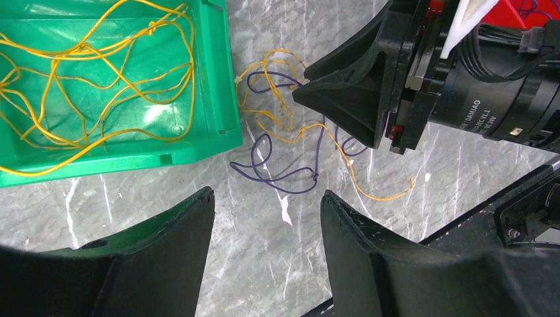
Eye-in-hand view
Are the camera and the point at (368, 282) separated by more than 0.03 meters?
yes
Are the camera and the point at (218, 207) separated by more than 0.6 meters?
no
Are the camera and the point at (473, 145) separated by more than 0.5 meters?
no
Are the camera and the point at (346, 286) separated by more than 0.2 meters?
no
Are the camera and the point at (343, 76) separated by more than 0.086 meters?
yes
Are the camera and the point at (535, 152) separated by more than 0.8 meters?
no
